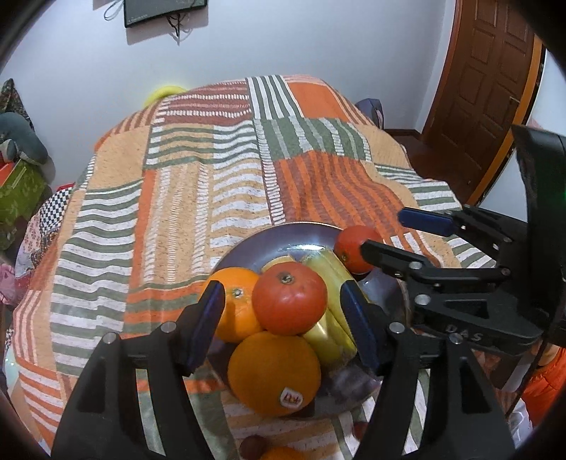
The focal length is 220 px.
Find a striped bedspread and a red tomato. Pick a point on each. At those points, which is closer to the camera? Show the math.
Striped bedspread: at (212, 177), depth ≈ 30.5 cm
Red tomato: at (289, 299), depth ≈ 12.3 cm
Compare the depths: 12.3 < 30.5
Closer: red tomato
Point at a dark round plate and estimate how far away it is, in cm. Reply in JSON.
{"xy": [248, 247], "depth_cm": 22.0}
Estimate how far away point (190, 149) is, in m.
0.31
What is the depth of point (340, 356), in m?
0.14
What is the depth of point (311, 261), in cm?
18.7
